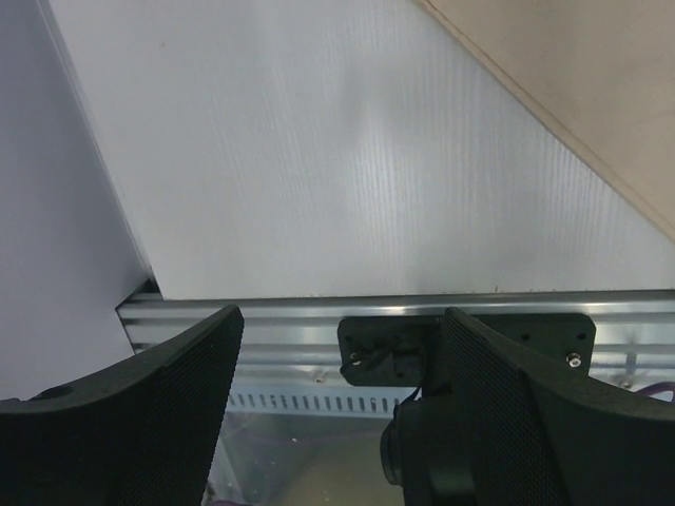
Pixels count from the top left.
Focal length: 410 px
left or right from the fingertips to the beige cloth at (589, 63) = Right
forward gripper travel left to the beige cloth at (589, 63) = 15 centimeters
